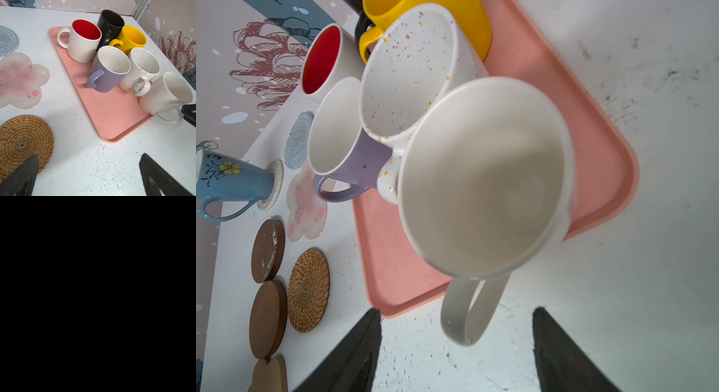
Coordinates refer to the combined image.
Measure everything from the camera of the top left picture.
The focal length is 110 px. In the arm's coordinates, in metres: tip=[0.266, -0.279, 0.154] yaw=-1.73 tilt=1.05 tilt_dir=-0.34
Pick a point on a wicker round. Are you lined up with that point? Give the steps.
Wicker round: at (20, 144)
Where the gripper would land if it went straight down: (64, 165)
Gap right in the picture ≈ -0.084 m
Gap up in the picture ≈ 0.030 m
Picture right, in the arm's axes = (cos(yaw), sin(yaw)) = (cos(-1.73), sin(-1.73)) = (-0.159, -0.987)
Picture up, in the arm's axes = (-sin(yaw), cos(yaw)) = (0.987, -0.159)
Move = gap right × picture right + gap up × picture up = -0.084 × (-0.159, -0.987) + 0.030 × (0.987, -0.159) = (0.043, 0.078) m
Target = tip + move = (0.266, -0.279) + (0.043, 0.078) = (0.309, -0.201) m
Distance to move = √(0.043² + 0.078²) = 0.089 m
Lined up (within 0.02 m)? 0.089 ≥ 0.02, so no
